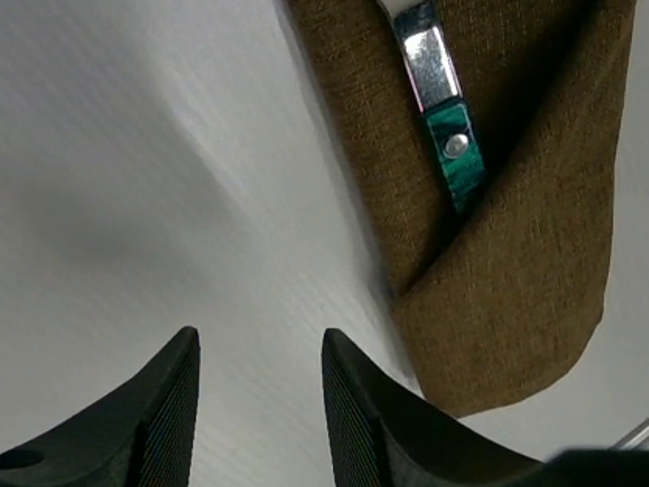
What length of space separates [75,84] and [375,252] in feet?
0.353

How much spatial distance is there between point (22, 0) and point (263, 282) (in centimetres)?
10.1

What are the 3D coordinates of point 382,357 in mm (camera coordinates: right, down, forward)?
(21, 43, 231)

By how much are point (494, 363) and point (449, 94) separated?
101 millimetres

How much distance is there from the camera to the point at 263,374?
0.208 metres

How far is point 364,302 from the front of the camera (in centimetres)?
21.4

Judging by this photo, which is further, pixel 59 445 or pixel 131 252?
pixel 131 252

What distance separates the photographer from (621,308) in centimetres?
28.6

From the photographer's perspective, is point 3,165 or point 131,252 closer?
point 3,165

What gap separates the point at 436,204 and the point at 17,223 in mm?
117

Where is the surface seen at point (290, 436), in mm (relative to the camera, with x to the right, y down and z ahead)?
(-13, 73, 229)

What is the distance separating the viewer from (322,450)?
241mm

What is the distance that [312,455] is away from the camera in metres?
0.240

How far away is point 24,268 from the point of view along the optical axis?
0.503ft

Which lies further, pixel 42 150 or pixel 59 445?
pixel 42 150

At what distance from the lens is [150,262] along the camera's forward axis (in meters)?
0.169

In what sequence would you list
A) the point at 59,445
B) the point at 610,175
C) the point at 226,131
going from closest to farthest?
the point at 59,445, the point at 226,131, the point at 610,175

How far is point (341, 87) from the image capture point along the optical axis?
16.2 cm

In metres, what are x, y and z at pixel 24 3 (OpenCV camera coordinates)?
(-0.065, -0.052, 0.128)

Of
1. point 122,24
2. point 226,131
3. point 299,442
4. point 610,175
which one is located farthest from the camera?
point 299,442

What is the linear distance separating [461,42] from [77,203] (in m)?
0.109

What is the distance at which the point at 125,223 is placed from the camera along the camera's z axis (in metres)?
0.161

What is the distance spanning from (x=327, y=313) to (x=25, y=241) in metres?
0.100
